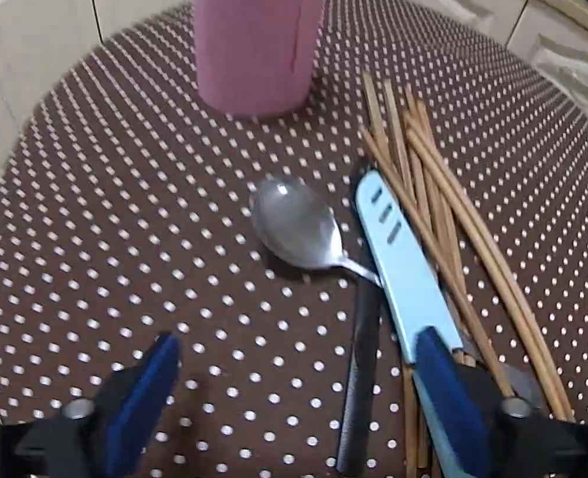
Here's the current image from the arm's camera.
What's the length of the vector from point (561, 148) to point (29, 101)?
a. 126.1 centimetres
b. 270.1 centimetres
a.
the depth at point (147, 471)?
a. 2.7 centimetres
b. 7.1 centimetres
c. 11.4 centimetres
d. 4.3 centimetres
c.
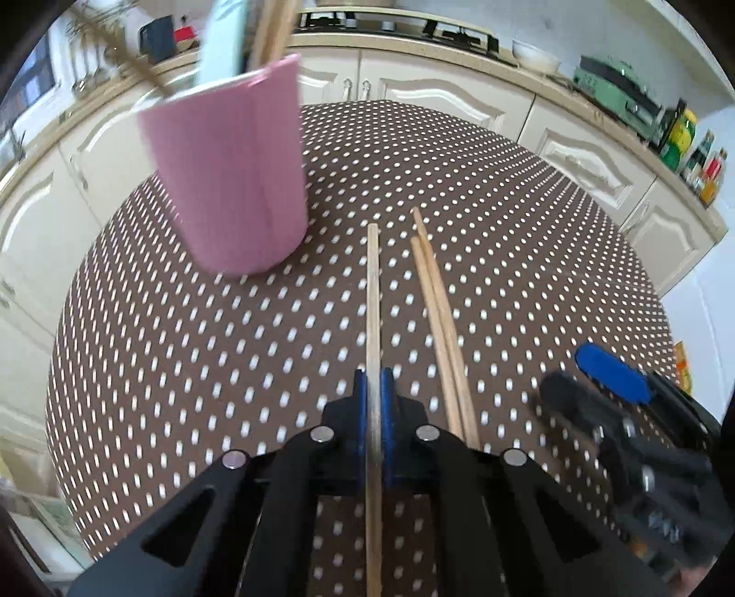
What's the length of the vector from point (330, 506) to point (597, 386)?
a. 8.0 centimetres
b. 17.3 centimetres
b.
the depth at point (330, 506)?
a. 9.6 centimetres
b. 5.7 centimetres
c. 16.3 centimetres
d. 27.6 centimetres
a.
